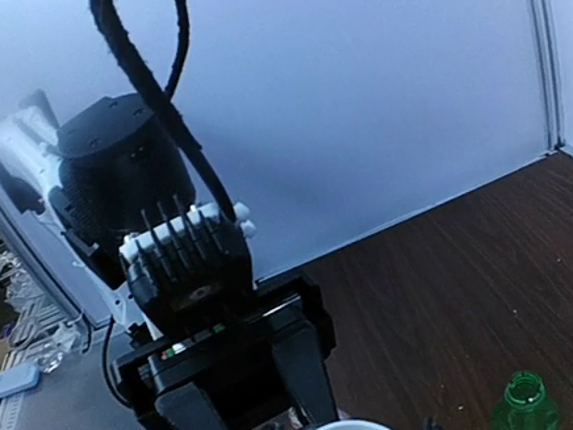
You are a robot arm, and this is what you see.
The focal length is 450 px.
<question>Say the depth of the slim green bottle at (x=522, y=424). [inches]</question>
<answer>11.4 in.</answer>
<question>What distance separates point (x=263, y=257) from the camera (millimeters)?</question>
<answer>805 mm.</answer>
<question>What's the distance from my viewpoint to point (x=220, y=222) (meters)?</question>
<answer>0.122 m.</answer>
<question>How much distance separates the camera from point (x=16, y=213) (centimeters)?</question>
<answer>69.7 cm.</answer>
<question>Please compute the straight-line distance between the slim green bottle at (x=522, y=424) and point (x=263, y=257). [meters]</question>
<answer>0.569 m.</answer>
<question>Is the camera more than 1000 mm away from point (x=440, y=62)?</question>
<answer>No.</answer>
